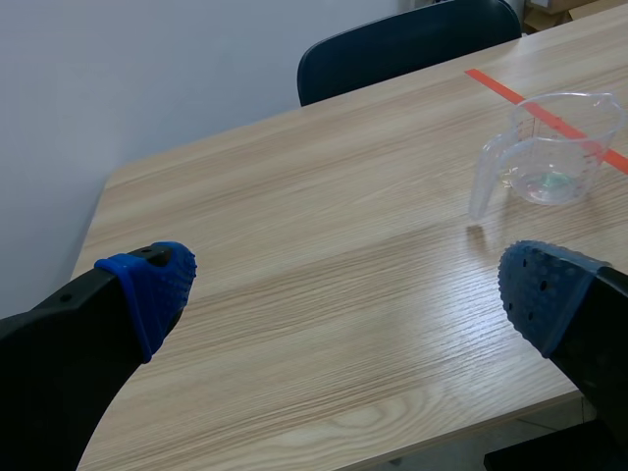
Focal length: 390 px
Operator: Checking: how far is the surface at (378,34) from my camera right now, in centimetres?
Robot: around 72.5 centimetres
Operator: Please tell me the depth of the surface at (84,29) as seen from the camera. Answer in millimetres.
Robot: around 619 millimetres
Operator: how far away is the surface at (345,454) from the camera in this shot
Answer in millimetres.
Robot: around 275 millimetres
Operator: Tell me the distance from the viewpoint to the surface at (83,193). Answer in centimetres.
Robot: around 65.1 centimetres
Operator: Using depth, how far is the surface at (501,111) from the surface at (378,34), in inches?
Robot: around 12.2 inches
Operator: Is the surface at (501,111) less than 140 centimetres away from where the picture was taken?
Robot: yes
